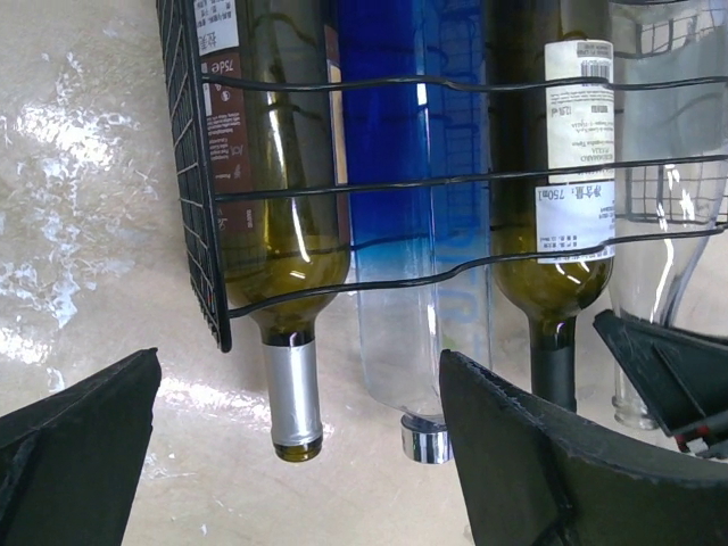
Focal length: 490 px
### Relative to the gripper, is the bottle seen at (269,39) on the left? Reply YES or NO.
YES

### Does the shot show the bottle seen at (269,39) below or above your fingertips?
above

